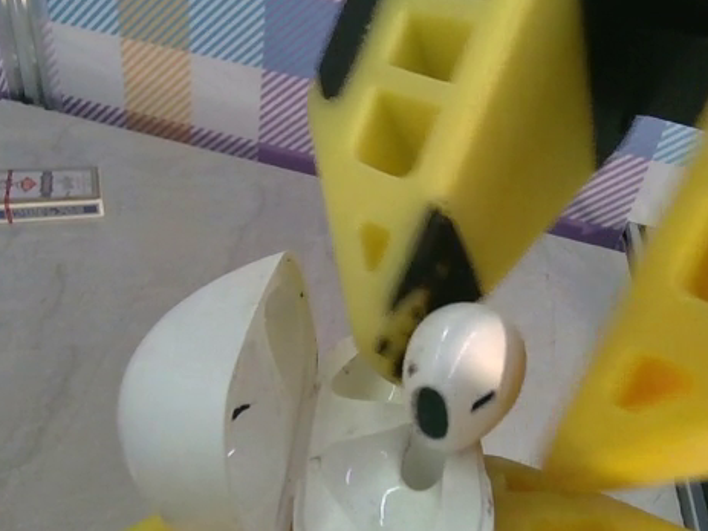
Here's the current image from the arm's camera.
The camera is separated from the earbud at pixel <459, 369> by 5.8 cm.
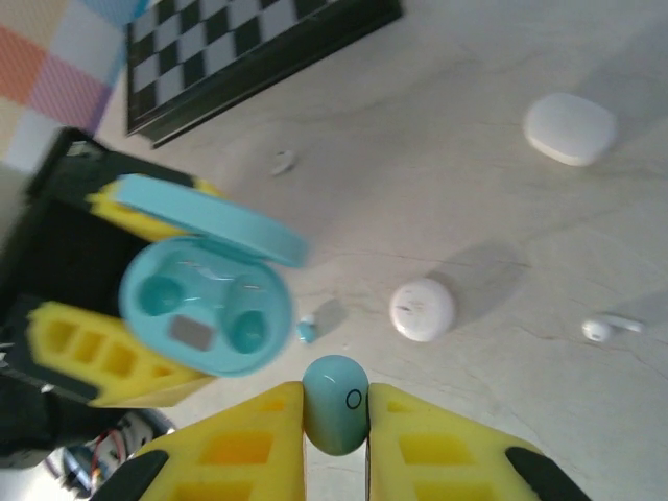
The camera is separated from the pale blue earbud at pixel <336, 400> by 8.4 cm.
